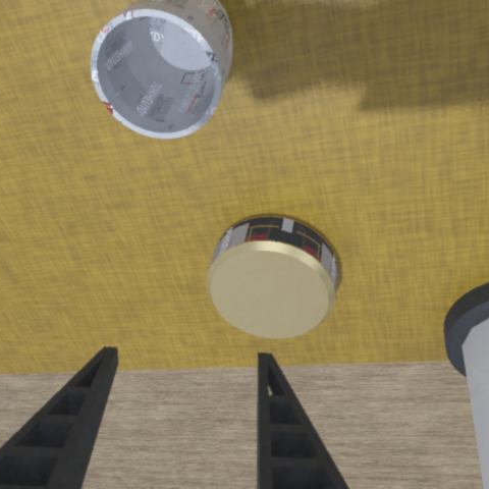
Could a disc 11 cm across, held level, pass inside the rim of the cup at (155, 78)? No.
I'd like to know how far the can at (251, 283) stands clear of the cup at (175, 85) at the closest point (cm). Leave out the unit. 9
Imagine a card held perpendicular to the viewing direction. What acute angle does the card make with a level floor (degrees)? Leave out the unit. 39
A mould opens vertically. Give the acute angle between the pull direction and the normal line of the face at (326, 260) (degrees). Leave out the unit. 90
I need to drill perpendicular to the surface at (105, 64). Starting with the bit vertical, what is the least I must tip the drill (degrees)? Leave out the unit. 89
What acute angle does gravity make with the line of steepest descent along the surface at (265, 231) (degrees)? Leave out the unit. 0
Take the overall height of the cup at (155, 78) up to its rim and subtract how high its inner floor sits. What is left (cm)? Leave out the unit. 6
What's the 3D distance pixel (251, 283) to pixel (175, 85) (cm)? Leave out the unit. 13
